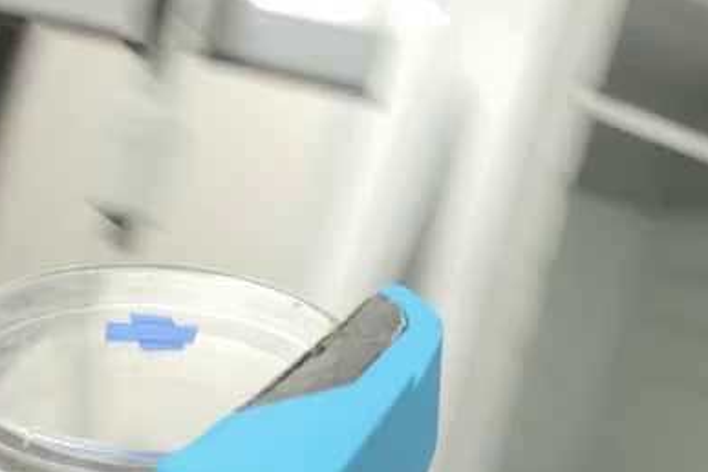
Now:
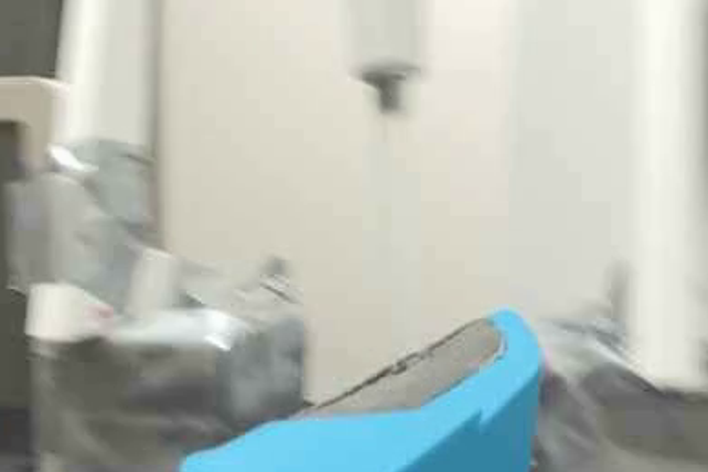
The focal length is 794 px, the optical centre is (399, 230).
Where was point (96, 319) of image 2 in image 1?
out of view
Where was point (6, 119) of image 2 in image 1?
out of view
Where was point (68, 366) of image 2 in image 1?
out of view
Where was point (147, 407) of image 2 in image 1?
out of view
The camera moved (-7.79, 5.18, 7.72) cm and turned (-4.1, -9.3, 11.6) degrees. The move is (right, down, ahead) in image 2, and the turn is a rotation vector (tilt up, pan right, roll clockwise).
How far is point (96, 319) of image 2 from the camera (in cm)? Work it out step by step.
Same point in image 1: out of view, so can't triangulate
Estimated depth: about 36.0 cm
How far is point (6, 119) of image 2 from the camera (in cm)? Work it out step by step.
Same point in image 1: out of view, so can't triangulate
Estimated depth: about 39.2 cm
